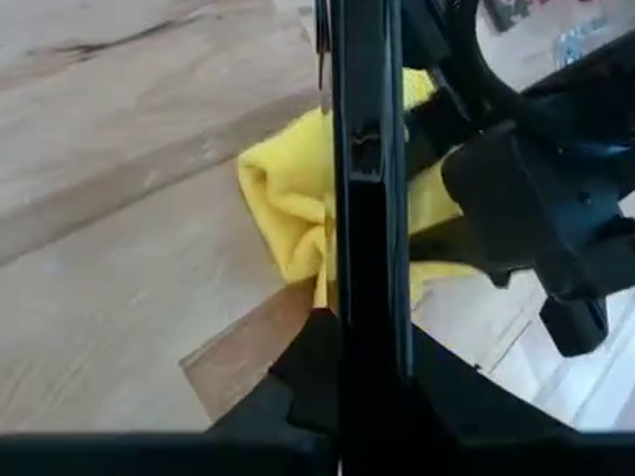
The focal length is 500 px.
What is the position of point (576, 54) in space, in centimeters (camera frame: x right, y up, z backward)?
(25.1, 17.8, -48.2)

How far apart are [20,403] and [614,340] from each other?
470 mm

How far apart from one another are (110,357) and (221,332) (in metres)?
0.051

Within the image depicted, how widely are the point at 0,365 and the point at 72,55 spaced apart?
134mm

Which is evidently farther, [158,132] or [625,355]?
[625,355]

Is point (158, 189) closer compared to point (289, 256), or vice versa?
point (158, 189)

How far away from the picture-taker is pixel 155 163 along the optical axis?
234 mm

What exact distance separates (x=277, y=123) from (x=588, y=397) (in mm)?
350

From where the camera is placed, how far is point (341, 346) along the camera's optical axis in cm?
7.5

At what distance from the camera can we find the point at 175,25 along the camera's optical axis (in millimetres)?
250

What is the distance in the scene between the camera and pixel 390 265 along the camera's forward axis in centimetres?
7.5

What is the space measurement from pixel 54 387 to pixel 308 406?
0.568 ft

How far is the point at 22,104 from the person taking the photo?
206mm

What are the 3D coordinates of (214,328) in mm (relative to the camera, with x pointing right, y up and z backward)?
(-50, -44, -238)

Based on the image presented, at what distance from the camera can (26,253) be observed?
0.199 metres

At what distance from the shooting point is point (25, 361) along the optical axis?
7.58 inches

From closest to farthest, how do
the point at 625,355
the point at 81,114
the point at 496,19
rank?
the point at 81,114 < the point at 496,19 < the point at 625,355

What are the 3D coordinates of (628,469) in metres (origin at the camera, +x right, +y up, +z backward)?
(0.022, -0.017, -0.035)

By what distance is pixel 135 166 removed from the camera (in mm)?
229

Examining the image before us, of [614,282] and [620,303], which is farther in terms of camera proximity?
[620,303]

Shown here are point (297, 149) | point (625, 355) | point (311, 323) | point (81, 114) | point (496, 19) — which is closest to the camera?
point (311, 323)

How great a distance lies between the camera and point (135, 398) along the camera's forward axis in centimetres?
21.3

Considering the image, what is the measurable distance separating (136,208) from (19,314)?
0.065 meters
